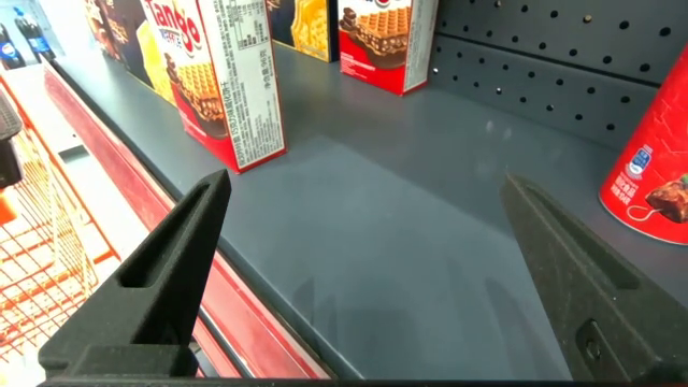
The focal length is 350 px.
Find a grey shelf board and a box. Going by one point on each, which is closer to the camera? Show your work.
Grey shelf board: at (369, 243), depth ≈ 24.6 cm
Box: at (385, 26), depth ≈ 37.9 cm
Compare the depths: 24.6 < 37.9
Answer: grey shelf board
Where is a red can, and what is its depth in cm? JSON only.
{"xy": [643, 194], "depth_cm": 24.1}
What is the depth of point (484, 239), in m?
0.248
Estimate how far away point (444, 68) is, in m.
0.408
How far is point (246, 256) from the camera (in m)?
0.235
